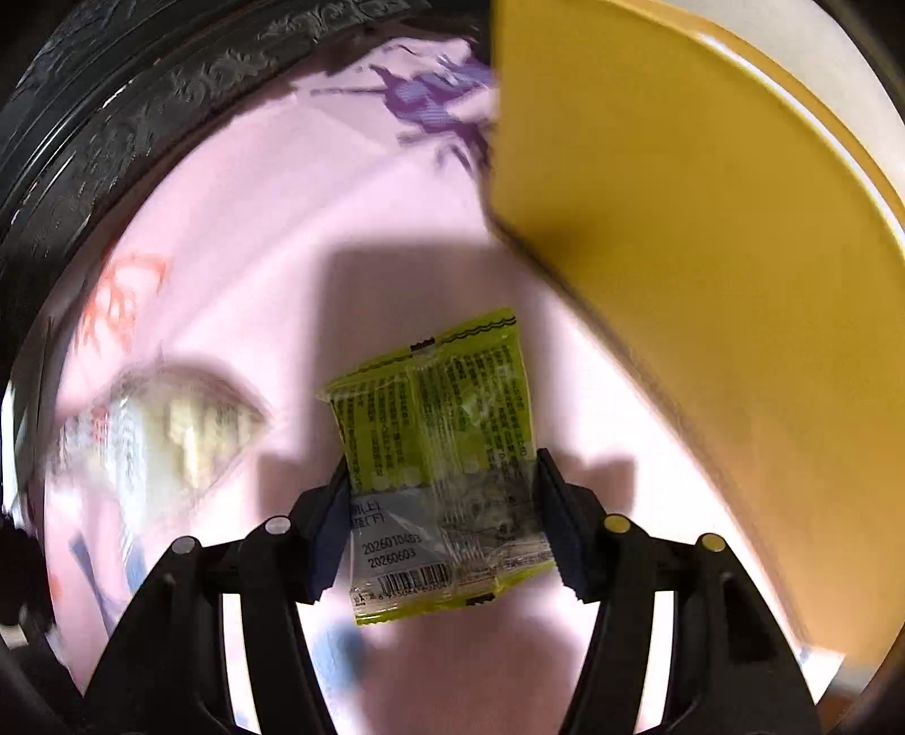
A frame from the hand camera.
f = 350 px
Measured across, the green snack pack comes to six centimetres.
